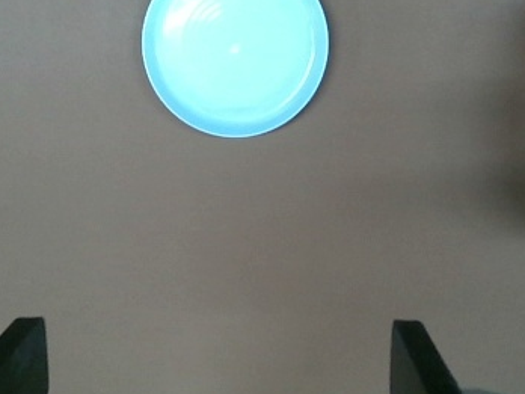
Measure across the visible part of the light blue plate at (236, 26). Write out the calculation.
True size ≈ 18.5 cm
Edge pixels: (142, 43), (328, 43)
Size in the image = 328 - 142 = 186 px
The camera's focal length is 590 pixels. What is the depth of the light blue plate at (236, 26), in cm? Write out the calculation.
Distance from the camera = focal length · true size / size in the image = 590 · 18.5 / 186 = 58.7 cm
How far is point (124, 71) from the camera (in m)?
0.607
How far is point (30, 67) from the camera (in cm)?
61.3
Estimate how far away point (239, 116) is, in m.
0.600
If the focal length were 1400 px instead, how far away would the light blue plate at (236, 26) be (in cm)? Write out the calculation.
Distance from the camera = focal length · true size / size in the image = 1400 · 18.5 / 186 = 139.2 cm
